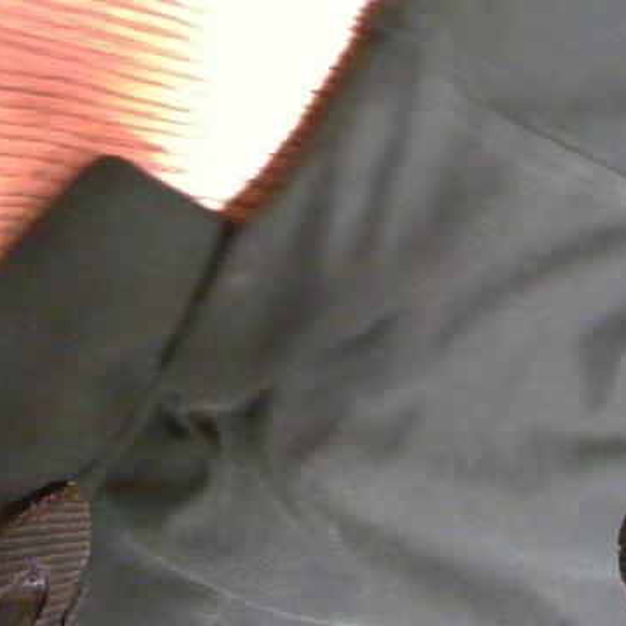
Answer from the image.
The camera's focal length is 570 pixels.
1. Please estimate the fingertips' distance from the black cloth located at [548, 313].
approx 12.9 cm
